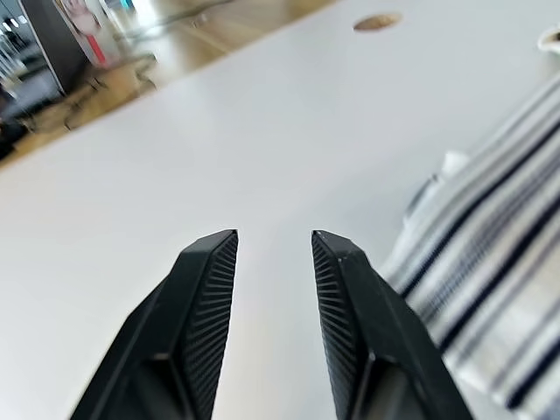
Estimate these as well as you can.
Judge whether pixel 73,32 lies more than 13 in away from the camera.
Yes

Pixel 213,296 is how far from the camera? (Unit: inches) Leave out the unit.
2.7

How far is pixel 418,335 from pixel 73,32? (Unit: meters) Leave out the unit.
0.653

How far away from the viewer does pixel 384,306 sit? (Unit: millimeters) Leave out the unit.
59

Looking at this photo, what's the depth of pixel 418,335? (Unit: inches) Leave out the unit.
2.2

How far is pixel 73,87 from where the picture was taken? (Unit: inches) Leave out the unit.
18.1

